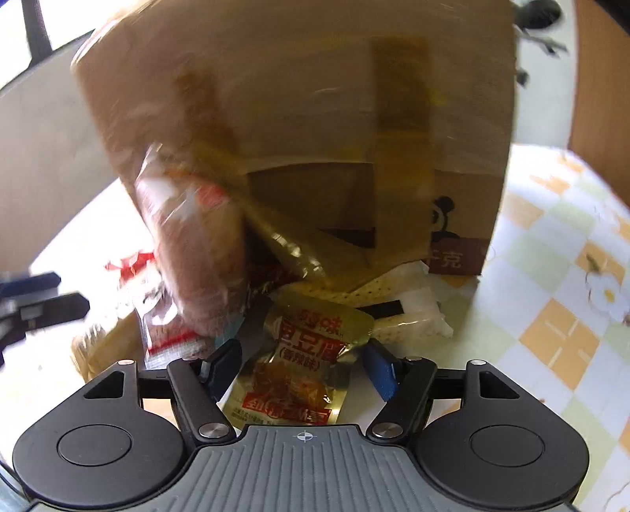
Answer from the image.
1. how far away is pixel (419, 316) from the camera in this shot
Give it in m.
0.169 meters.
2. I need to know: is the pale perforated wrapper @ (398, 311) nearer the camera than the gold pouch @ (303, 362) is? Reply YES or NO.
NO.
3. In terms of depth, which comes first from the camera: pixel (432, 229) or pixel (388, 158)?
Pixel (388, 158).
4. Tell me how far into the scene the tabletop @ (551, 315) sits, measured from the camera. Give it in m.
0.158 meters.
5. Which is the far one, pixel (193, 453) or pixel (358, 329)?
Pixel (358, 329).
